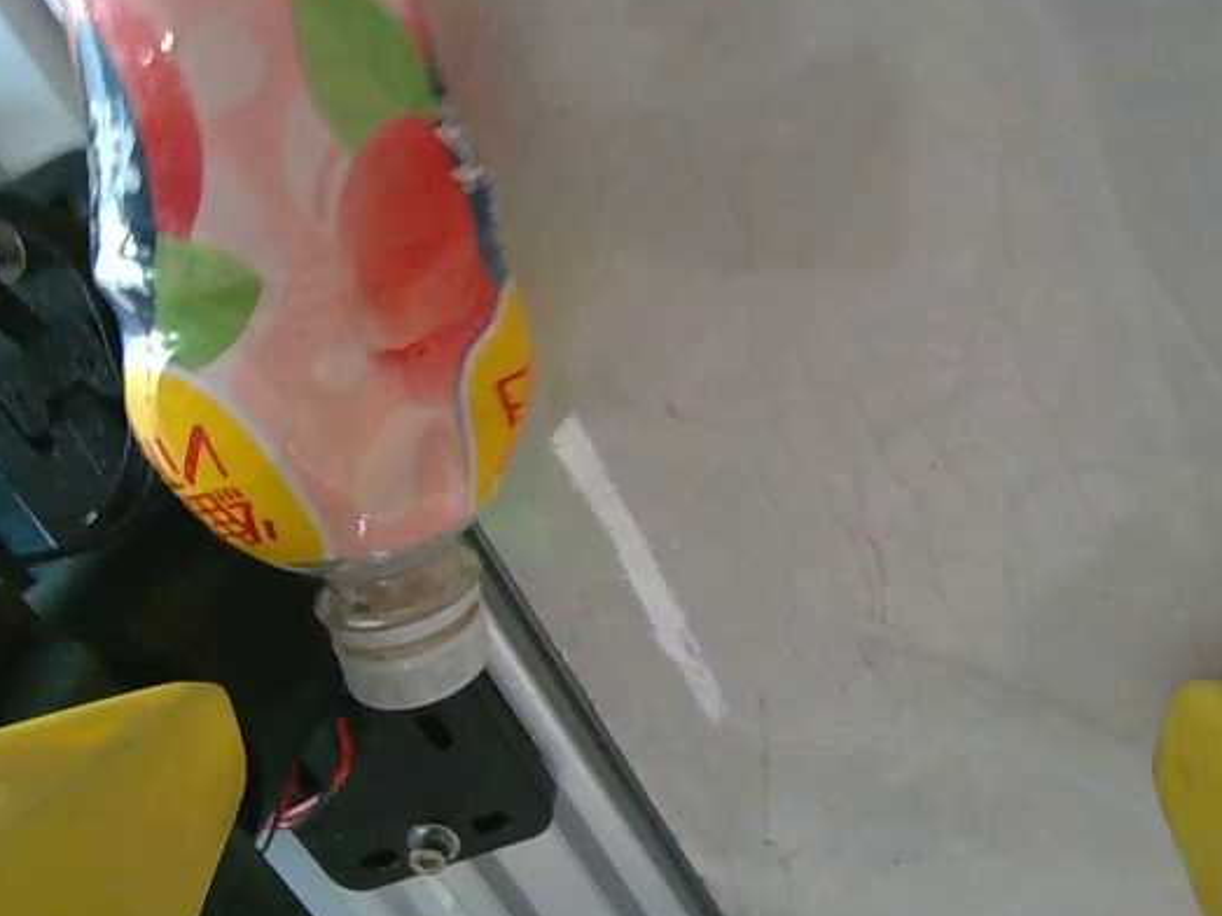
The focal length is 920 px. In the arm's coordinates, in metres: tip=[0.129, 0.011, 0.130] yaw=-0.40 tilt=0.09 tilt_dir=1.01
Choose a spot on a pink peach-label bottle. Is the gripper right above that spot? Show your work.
Pink peach-label bottle: at (307, 218)
Spot straight below the gripper: (684, 357)
Offset right in the picture ≈ -0.054 m
Offset up in the picture ≈ 0.042 m
Picture right, in the arm's axes = (cos(yaw), sin(yaw)) = (cos(-0.40), sin(-0.40)) = (0.921, -0.389)
Picture up, in the arm's axes = (-sin(yaw), cos(yaw)) = (0.389, 0.921)
Move = offset right × picture right + offset up × picture up = -0.054 × (0.921, -0.389) + 0.042 × (0.389, 0.921) = (-0.033, 0.060) m
New position = tip + move = (0.129, 0.011) + (-0.033, 0.060) = (0.096, 0.071) m
Length of the move = √((-0.033)² + 0.060²) = 0.068 m
Lined up (within 0.02 m)? 0.068 ≥ 0.02, so no
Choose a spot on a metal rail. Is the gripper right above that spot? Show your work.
Metal rail: at (587, 755)
Spot straight below the gripper: (684, 357)
Offset right in the picture ≈ -0.027 m
Offset up in the picture ≈ -0.113 m
Picture right, in the arm's axes = (cos(yaw), sin(yaw)) = (cos(-0.40), sin(-0.40)) = (0.921, -0.389)
Picture up, in the arm's axes = (-sin(yaw), cos(yaw)) = (0.389, 0.921)
Move = offset right × picture right + offset up × picture up = -0.027 × (0.921, -0.389) + (-0.113) × (0.389, 0.921) = (-0.069, -0.094) m
New position = tip + move = (0.129, 0.011) + (-0.069, -0.094) = (0.060, -0.083) m
Length of the move = √((-0.069)² + (-0.094)²) = 0.117 m
Lined up (within 0.02 m)? 0.117 ≥ 0.02, so no
